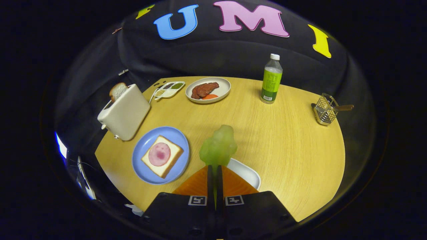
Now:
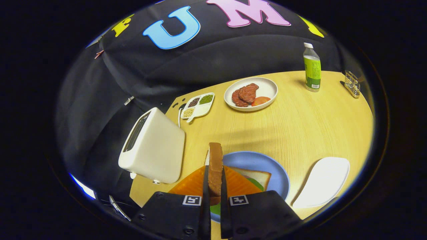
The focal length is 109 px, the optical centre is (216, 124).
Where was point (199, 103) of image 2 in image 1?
[171, 87]
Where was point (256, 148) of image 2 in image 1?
[185, 130]
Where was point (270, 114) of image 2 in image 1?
[210, 109]
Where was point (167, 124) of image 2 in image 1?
[139, 98]
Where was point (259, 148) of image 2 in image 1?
[186, 131]
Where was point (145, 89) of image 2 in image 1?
[139, 65]
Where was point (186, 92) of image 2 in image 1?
[169, 76]
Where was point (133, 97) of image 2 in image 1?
[127, 70]
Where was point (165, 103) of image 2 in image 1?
[151, 80]
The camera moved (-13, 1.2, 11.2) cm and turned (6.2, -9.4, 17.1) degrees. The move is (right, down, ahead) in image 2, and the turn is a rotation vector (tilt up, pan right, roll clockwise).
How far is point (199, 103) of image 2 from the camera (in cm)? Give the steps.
In image 1: (171, 87)
Lens distortion: too large to triangulate
Estimated depth ≈ 48.4 cm
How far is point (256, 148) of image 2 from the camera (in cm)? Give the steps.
In image 1: (185, 130)
Lens distortion: too large to triangulate
Estimated depth ≈ 24.8 cm
